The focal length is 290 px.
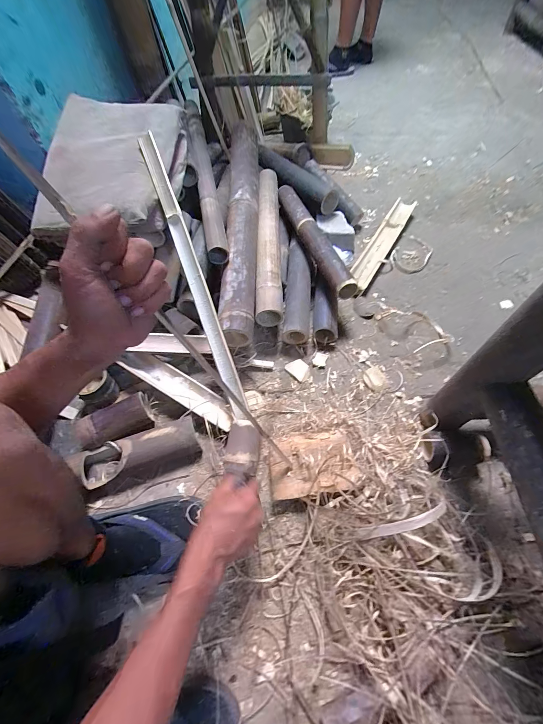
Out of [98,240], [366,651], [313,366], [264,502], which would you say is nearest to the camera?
[98,240]

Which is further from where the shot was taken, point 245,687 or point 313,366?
point 313,366

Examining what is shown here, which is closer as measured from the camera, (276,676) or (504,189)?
(276,676)

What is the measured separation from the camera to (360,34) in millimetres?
1662

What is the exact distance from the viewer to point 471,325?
0.73 meters

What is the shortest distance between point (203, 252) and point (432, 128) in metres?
1.25

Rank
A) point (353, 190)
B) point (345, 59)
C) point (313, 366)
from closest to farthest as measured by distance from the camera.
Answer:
point (313, 366)
point (353, 190)
point (345, 59)

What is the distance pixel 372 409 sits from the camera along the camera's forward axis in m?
0.64

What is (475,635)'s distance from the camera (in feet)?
1.32

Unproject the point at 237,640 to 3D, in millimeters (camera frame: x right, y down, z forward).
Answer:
(-54, 444, 464)

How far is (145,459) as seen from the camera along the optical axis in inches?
22.26

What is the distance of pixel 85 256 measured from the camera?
229 millimetres

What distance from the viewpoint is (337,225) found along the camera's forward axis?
87.6 cm

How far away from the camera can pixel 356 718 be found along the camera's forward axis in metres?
0.38

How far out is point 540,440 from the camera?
35.2 centimetres

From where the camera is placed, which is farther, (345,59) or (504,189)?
(345,59)

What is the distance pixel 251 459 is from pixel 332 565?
0.22 meters

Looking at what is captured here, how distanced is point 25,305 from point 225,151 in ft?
2.72

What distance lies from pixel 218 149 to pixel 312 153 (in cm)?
37.2

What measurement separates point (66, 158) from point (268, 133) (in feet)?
3.26

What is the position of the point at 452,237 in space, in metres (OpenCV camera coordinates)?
(0.567, -0.391, 0.916)

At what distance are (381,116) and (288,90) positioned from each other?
0.49 m

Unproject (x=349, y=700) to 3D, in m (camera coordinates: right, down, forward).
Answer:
(0.106, 0.457, 0.394)
